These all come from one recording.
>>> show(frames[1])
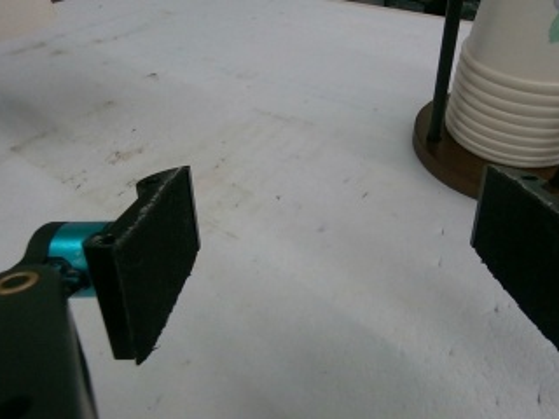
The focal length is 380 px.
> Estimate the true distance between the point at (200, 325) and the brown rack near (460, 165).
~146 mm.
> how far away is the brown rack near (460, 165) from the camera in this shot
~189 mm.
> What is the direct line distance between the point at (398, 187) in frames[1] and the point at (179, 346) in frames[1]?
~129 mm.
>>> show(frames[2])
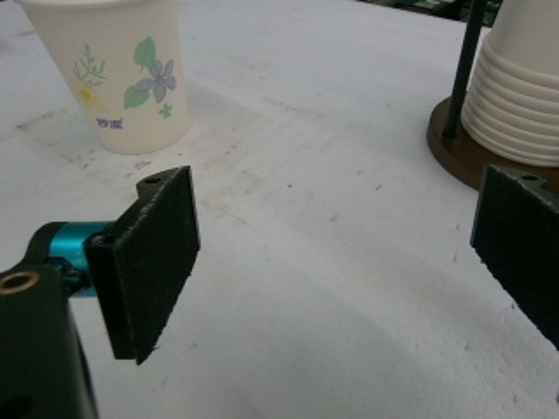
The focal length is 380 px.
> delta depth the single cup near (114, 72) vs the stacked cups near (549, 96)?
~29 mm.
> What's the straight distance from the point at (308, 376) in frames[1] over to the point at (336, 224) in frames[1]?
~73 mm.
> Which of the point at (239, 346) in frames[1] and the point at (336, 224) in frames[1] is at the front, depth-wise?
The point at (239, 346) in frames[1].
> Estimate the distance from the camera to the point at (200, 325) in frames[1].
~149 mm.
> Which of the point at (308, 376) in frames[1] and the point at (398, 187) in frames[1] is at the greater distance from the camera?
The point at (398, 187) in frames[1].
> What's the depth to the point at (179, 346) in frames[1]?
~143 mm.
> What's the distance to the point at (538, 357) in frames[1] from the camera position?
~127 mm.
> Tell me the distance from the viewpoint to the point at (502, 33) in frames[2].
~161 mm.
